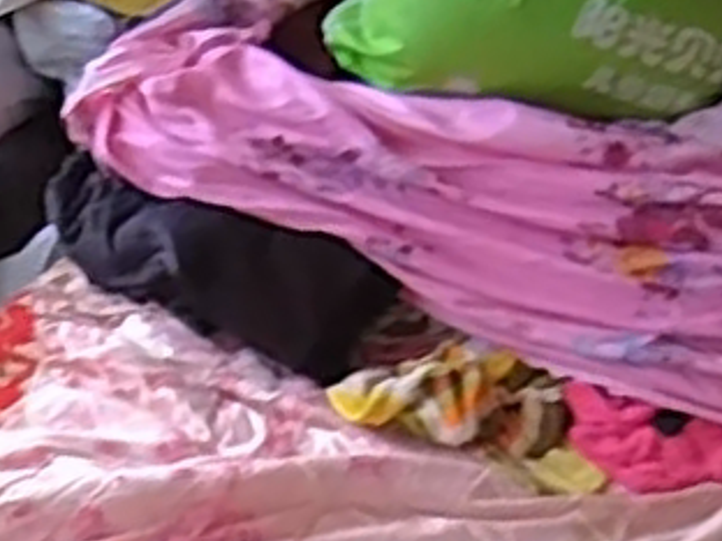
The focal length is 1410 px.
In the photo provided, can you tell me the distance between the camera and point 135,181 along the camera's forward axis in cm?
166.9

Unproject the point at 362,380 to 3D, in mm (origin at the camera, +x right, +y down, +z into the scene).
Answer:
(0, 123, 1589)

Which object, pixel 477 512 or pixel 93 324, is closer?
pixel 477 512

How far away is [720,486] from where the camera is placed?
4.993 ft

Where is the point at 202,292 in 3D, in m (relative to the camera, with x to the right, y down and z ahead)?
(-0.185, 0.026, 1.640)

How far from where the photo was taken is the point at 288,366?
5.426 feet

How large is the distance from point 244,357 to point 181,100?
1.041ft

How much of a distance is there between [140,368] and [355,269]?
0.902 ft

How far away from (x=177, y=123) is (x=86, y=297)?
24.9cm

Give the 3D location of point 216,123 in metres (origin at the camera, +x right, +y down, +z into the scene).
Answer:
(-0.173, -0.176, 1.681)

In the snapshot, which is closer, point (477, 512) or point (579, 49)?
point (477, 512)

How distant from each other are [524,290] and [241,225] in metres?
0.328

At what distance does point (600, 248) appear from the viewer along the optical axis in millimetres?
1630

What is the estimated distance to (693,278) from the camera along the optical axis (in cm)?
158.9

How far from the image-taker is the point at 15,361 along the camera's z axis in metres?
1.601

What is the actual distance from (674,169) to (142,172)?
61.2 cm

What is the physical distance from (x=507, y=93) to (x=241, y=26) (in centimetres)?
36.5

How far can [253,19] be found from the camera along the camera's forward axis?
5.963 feet

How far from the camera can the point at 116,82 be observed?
5.667ft

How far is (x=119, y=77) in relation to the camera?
5.715 feet
